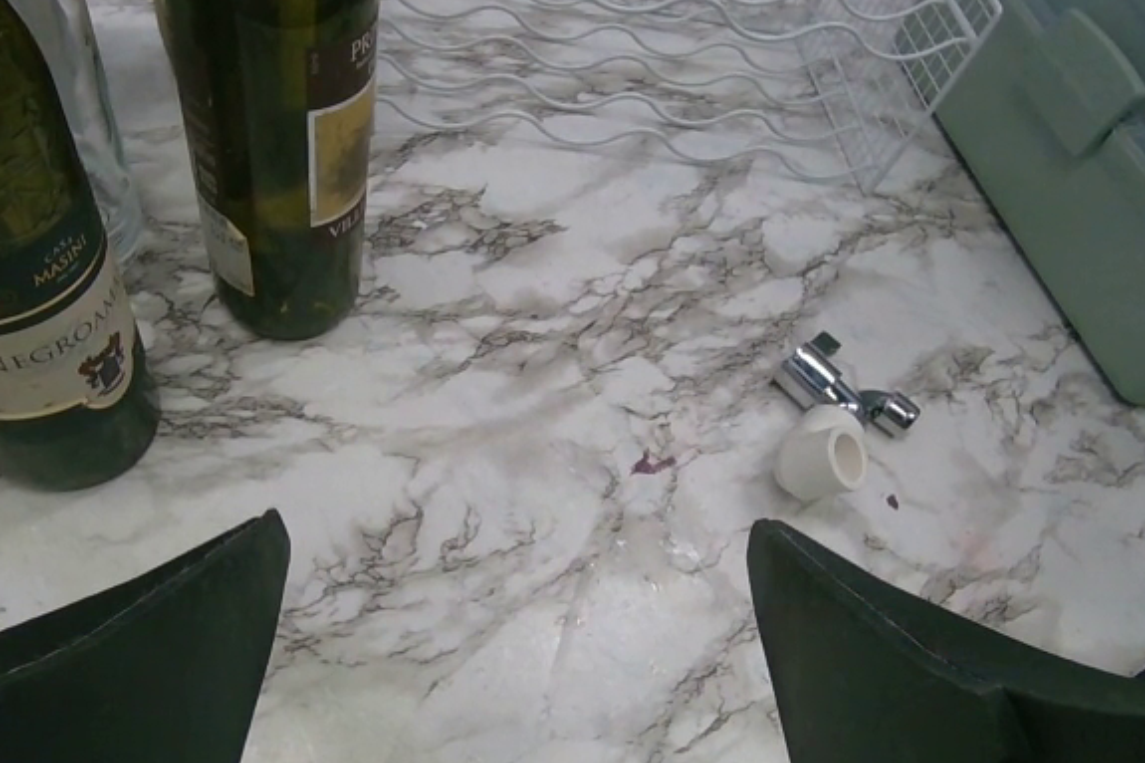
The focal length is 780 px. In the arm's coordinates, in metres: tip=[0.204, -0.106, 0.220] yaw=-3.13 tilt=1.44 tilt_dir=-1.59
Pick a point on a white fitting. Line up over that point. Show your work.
White fitting: at (821, 459)
Spot straight below the gripper: (420, 748)
Error right in the image ≈ 0.180 m
Error up in the image ≈ 0.133 m
Image right, in the arm's axes = (cos(yaw), sin(yaw)) = (cos(-3.13), sin(-3.13)) = (-1.000, -0.012)
Image up, in the arm's axes = (-sin(yaw), cos(yaw)) = (0.012, -1.000)
Move = error right * image right + error up * image up = 0.180 * (-1.000, -0.012) + 0.133 * (0.012, -1.000) = (-0.178, -0.135) m
New position = tip + move = (0.204, -0.106) + (-0.178, -0.135) = (0.026, -0.241) m
Distance to move = sqrt((-0.178)^2 + (-0.135)^2) = 0.223 m
Lined up before moving (within 0.02 m)? 0.223 >= 0.02, so no
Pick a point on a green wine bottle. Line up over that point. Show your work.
Green wine bottle: at (269, 28)
Spot straight below the gripper: (420, 748)
Error right in the image ≈ -0.084 m
Error up in the image ≈ 0.192 m
Image right, in the arm's axes = (cos(yaw), sin(yaw)) = (cos(-3.13), sin(-3.13)) = (-1.000, -0.012)
Image up, in the arm's axes = (-sin(yaw), cos(yaw)) = (0.012, -1.000)
Move = error right * image right + error up * image up = -0.084 * (-1.000, -0.012) + 0.192 * (0.012, -1.000) = (0.086, -0.191) m
New position = tip + move = (0.204, -0.106) + (0.086, -0.191) = (0.290, -0.297) m
Distance to move = sqrt(0.086^2 + (-0.191)^2) = 0.209 m
Lined up before moving (within 0.02 m)? 0.209 >= 0.02, so no
